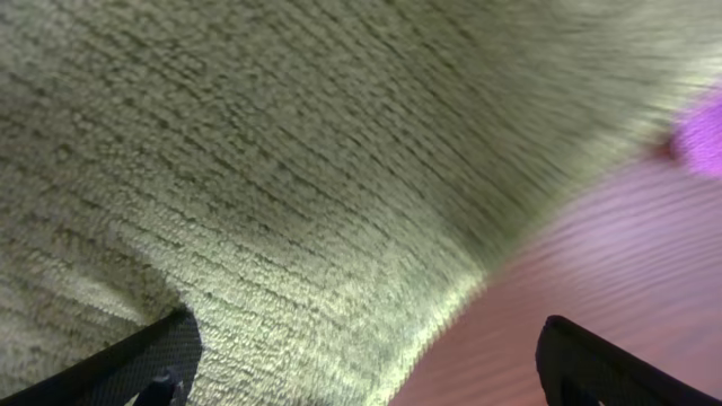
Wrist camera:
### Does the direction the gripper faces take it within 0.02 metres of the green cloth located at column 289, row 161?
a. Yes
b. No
b

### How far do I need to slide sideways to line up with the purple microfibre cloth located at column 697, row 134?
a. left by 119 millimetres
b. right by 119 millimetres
b

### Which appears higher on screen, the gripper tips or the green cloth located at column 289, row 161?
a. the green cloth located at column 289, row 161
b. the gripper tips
a

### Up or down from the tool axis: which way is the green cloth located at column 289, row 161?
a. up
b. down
a

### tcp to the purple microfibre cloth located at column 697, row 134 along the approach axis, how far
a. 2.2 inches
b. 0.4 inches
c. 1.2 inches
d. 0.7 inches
a

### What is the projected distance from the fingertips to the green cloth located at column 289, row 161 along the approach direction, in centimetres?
1.5 centimetres.

